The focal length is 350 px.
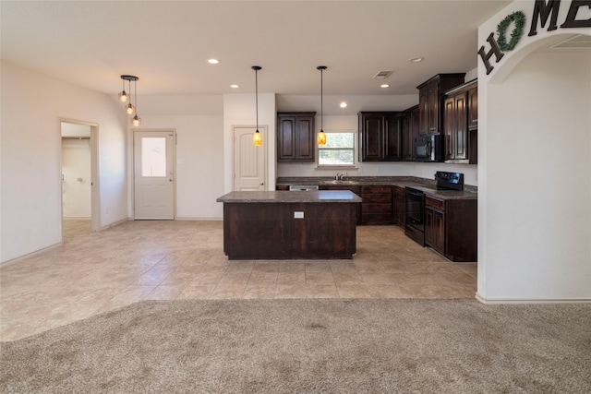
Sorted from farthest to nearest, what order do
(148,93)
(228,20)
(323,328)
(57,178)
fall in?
(148,93), (57,178), (228,20), (323,328)

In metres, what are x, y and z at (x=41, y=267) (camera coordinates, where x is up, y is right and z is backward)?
(-0.88, -3.19, -4.40)

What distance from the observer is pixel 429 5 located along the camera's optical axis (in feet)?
9.76

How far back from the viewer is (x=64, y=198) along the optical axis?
808cm

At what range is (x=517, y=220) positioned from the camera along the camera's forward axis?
316cm

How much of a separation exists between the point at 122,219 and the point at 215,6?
19.6ft

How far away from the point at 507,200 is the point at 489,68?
1.18 meters

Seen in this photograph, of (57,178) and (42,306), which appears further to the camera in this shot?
(57,178)

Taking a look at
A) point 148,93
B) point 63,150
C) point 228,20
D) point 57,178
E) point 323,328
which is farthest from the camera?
point 63,150

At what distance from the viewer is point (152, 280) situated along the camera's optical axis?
390 cm

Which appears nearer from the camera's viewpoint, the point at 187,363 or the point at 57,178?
the point at 187,363

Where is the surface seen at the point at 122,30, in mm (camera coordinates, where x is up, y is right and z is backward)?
(1646, -1714, -3477)

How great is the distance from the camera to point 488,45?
3195 millimetres

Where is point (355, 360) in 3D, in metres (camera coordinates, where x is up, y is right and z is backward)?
(-1.06, 0.39, -2.28)

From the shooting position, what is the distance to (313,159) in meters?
7.52

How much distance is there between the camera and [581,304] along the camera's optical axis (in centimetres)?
314

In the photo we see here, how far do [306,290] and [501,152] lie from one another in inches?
87.7

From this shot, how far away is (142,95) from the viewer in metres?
6.84

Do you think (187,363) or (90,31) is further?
(90,31)

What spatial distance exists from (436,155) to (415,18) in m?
2.49

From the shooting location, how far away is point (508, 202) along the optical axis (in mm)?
3145

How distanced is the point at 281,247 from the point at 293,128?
11.7ft

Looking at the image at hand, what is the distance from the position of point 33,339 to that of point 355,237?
3.43 metres
